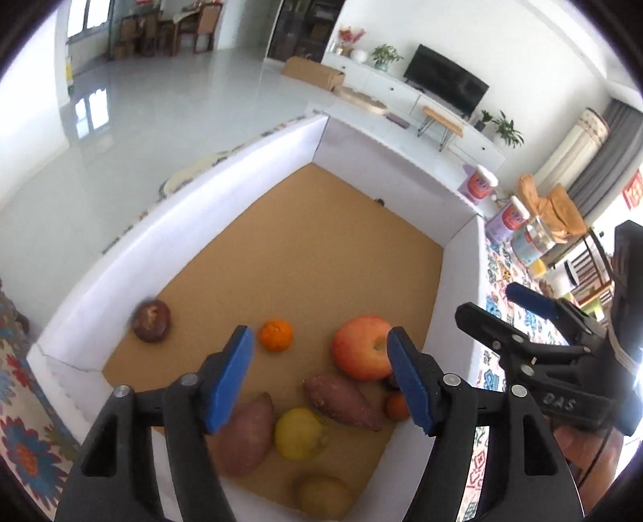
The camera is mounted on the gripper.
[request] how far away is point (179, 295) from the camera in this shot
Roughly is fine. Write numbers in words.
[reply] Twenty-three centimetres.
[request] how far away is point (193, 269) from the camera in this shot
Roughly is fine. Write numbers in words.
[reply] Twenty-five centimetres.
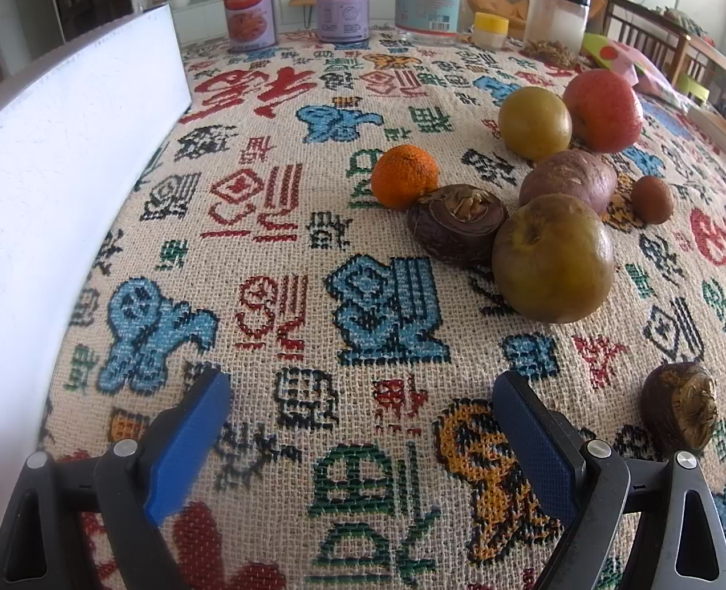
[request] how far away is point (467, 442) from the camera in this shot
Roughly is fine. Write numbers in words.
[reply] Eleven centimetres.
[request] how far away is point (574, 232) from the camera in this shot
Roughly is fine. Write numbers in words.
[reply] Ten centimetres.
